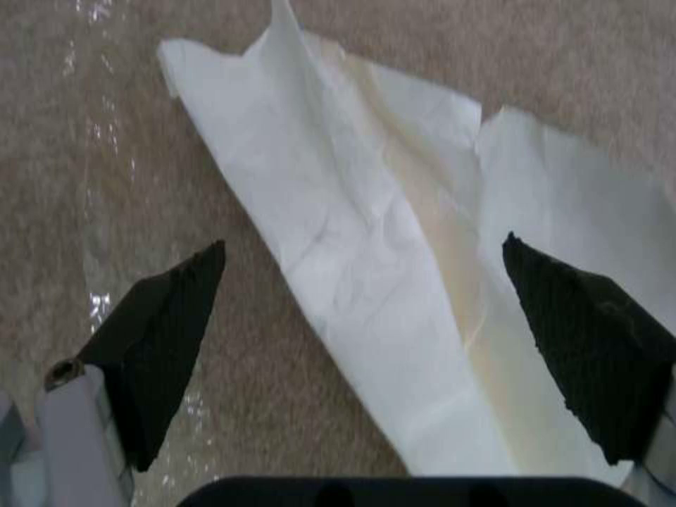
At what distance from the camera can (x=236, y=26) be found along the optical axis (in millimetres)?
214

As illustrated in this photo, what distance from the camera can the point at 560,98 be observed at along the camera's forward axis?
0.234 metres

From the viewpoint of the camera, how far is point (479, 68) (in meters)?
0.234

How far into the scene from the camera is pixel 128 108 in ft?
0.594

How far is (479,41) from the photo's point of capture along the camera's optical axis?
0.244 m

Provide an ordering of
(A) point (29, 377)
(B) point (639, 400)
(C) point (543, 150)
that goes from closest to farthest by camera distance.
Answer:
(B) point (639, 400), (A) point (29, 377), (C) point (543, 150)

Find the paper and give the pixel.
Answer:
[366,267]

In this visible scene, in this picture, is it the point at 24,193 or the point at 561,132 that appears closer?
the point at 24,193

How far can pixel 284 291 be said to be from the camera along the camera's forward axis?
16.0 centimetres

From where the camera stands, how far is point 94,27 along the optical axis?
197 millimetres

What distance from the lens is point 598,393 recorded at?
0.082 m

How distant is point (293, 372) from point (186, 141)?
10.8cm

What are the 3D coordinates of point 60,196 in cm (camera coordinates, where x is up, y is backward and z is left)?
(2.0, -15.9, 13.2)

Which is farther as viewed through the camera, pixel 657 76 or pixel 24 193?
pixel 657 76

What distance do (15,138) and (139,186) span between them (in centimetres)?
6.3

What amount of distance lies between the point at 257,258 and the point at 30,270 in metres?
0.096

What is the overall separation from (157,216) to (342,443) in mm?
116

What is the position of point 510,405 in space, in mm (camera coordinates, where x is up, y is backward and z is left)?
(-53, -158, -79)
